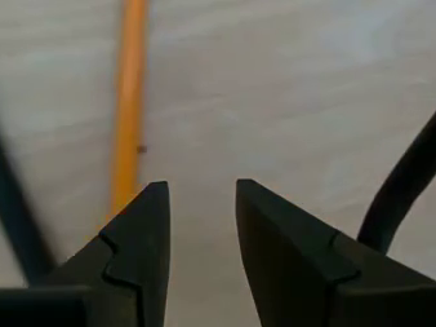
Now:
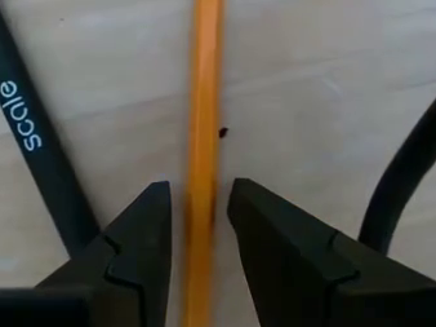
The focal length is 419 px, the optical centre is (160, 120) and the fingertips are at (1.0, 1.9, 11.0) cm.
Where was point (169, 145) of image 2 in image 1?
[96, 160]
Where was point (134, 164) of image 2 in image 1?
[67, 177]
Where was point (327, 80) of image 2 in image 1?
[225, 109]
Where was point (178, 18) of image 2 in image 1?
[104, 57]
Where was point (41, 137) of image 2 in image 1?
out of view
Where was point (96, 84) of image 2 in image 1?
[35, 110]
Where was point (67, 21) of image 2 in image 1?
[11, 57]
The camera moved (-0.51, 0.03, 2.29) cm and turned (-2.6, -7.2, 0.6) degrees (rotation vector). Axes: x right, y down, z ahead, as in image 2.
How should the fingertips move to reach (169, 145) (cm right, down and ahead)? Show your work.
Same point in image 1: (96, 160)
Lens distortion: small
Without the rotation = (96, 160) rotated by (2.6, 7.2, -0.6) degrees = (150, 141)
Shift in x = 150 − 169 = -19 px
Pixels from centre = 150 − 160 = -10 px
Depth = (focal length × move right − pixels from centre × move ahead) / shift = (419 × (-0.51) − (-10) × 2.29) / (-19) = (-213.69 − (-22.9)) / (-19) = -190.79 / (-19) = 10.0 cm
Right of the camera = (x − centre x) × depth / focal length = (169 − 160) × 10.0 / 419 = 0.2 cm
Down from the camera = (y − centre y) × depth / focal length = (145 − 120) × 10.0 / 419 = 0.6 cm
Offset = (right, down, depth) − fingertips = (0.2, 0.6, 10.0) − (1.0, 1.9, 11.0) = (-0.8, -1.3, -1.0) cm
Between the fingers? maybe
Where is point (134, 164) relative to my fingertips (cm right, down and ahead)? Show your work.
Same point in image 1: (67, 177)
Lens distortion: small
Without the rotation = (67, 177) rotated by (2.6, 7.2, -0.6) degrees = (122, 157)
Shift in x = 122 − 134 = -12 px
Pixels from centre = 122 − 160 = -38 px
Depth = (focal length × move right − pixels from centre × move ahead) / shift = (419 × (-0.51) − (-38) × 2.29) / (-12) = (-213.69 − (-87.02)) / (-12) = -126.67 / (-12) = 10.6 cm
Right of the camera = (x − centre x) × depth / focal length = (134 − 160) × 10.6 / 419 = -0.7 cm
Down from the camera = (y − centre y) × depth / focal length = (164 − 120) × 10.6 / 419 = 1.1 cm
Offset = (right, down, depth) − fingertips = (-0.7, 1.1, 10.6) − (1.0, 1.9, 11.0) = (-1.7, -0.8, -0.4) cm
Between the fingers? yes
